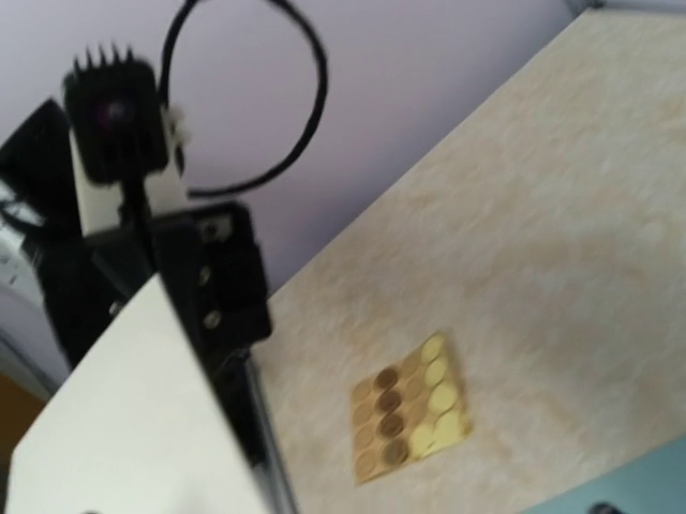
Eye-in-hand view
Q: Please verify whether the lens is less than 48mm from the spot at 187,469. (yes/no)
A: no
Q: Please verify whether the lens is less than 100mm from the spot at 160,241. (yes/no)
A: no
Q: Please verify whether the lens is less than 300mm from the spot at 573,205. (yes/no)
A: no
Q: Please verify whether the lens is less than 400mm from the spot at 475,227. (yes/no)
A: no
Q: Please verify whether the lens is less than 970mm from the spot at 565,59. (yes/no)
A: yes
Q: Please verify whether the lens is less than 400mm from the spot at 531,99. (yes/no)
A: no
